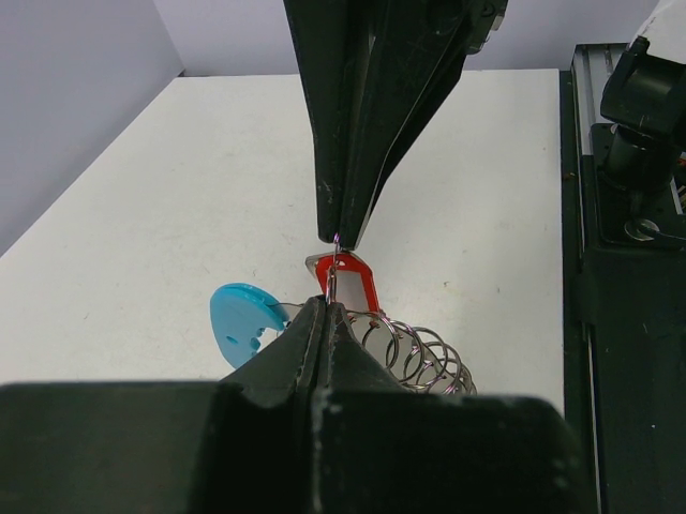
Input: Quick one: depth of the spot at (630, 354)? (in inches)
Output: Estimated at 13.6 inches.
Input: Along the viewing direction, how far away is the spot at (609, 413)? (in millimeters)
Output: About 322 millimeters.
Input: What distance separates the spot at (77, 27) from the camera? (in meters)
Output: Depth: 0.660 meters.
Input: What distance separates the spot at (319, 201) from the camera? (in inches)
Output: About 5.4 inches from the camera.
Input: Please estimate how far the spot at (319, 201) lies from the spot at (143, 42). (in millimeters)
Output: Around 836 millimeters.
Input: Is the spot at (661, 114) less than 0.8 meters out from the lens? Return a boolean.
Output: true
